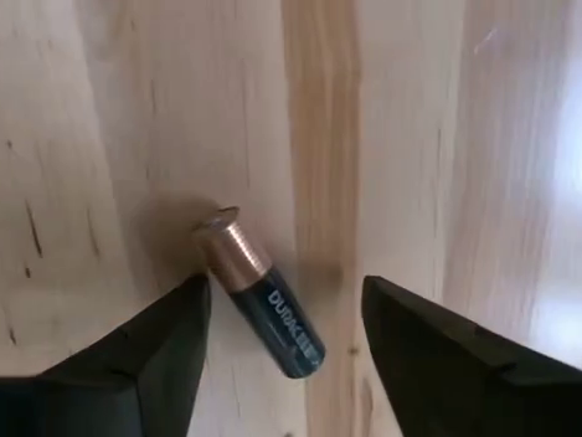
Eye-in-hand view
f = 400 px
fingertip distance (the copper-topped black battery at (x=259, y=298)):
21 mm
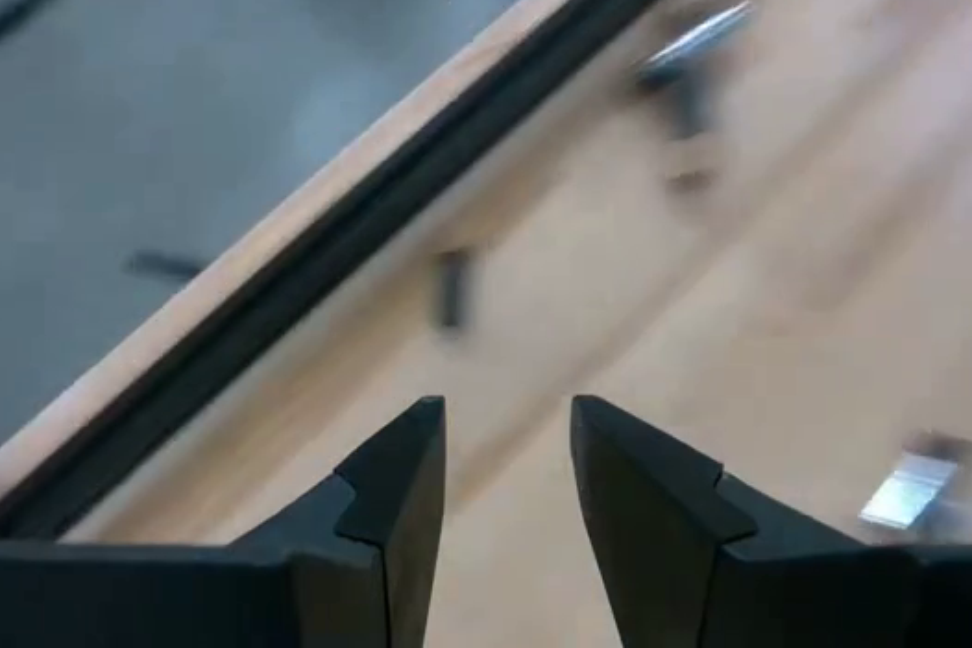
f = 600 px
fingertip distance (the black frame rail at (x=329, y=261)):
148 mm
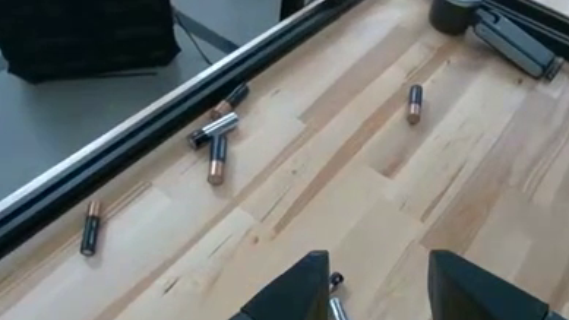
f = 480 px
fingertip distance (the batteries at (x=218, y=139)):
347 mm
